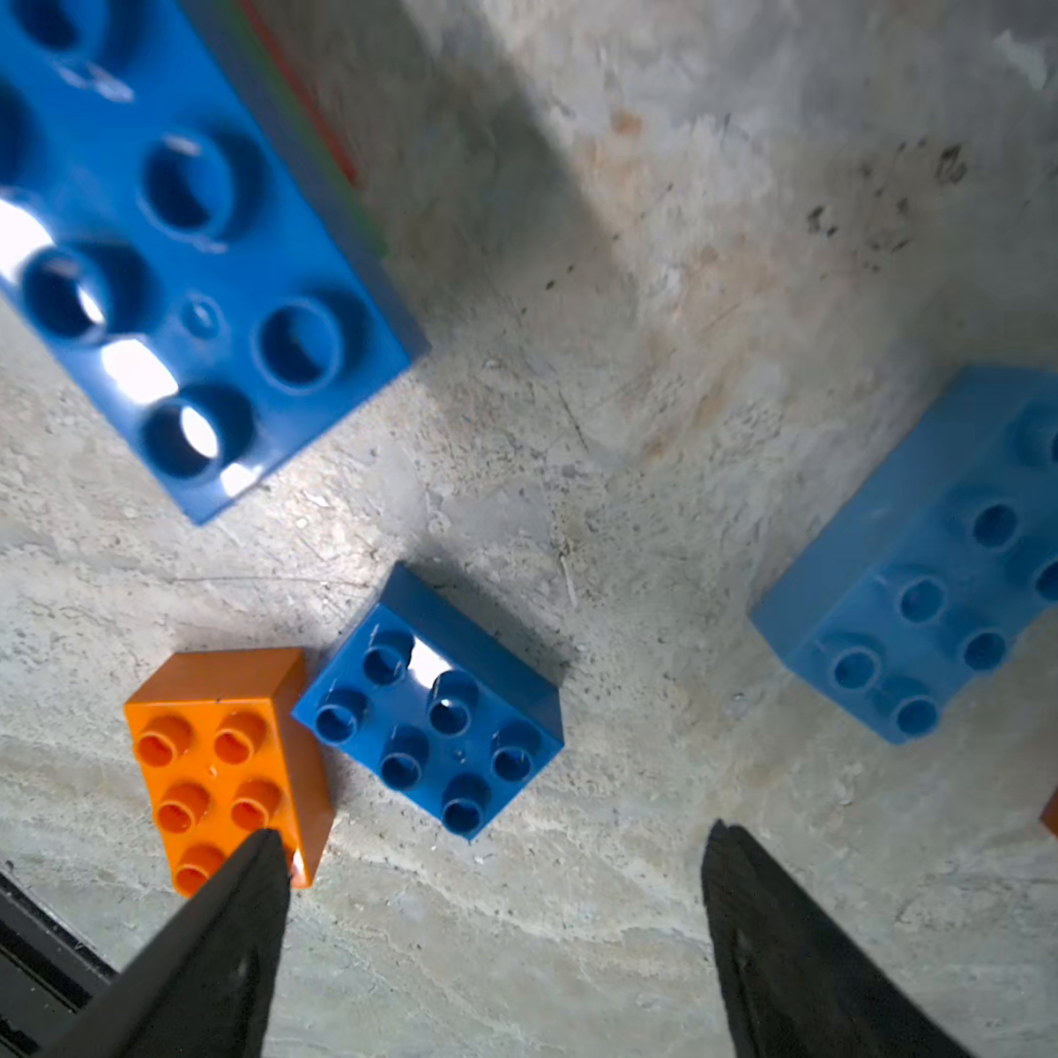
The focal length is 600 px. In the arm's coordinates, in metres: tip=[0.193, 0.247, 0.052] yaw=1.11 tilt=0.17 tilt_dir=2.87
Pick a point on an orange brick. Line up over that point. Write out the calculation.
Orange brick: at (231, 762)
Going straight down, the gripper lands at: (485, 742)
Gap right in the image: about -0.052 m
Gap up in the image: about -0.003 m
Image right, in the arm's axes = (cos(yaw), sin(yaw)) = (cos(1.11), sin(1.11)) = (0.445, 0.896)
Image up, in the arm's axes = (-sin(yaw), cos(yaw)) = (-0.896, 0.445)
Move = gap right * image right + gap up * image up = -0.052 * (0.445, 0.896) + (-0.003) * (-0.896, 0.445) = (-0.020, -0.048) m
Goal = tip + move = (0.193, 0.247) + (-0.020, -0.048) = (0.173, 0.199) m
Distance to move = sqrt((-0.020)^2 + (-0.048)^2) = 0.052 m
Already lined up (within 0.02 m)? 0.052 >= 0.02, so no
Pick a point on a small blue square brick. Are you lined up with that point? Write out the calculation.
Small blue square brick: at (432, 723)
Going straight down, the gripper lands at: (485, 742)
Gap right in the image: about -0.011 m
Gap up in the image: about 0.006 m
Image right, in the arm's axes = (cos(yaw), sin(yaw)) = (cos(1.11), sin(1.11)) = (0.445, 0.896)
Image up, in the arm's axes = (-sin(yaw), cos(yaw)) = (-0.896, 0.445)
Move = gap right * image right + gap up * image up = -0.011 * (0.445, 0.896) + 0.006 * (-0.896, 0.445) = (-0.010, -0.007) m
Goal = tip + move = (0.193, 0.247) + (-0.010, -0.007) = (0.183, 0.240) m
Distance to move = sqrt((-0.010)^2 + (-0.007)^2) = 0.012 m
Lined up (within 0.02 m)? 0.012 < 0.02, so yes
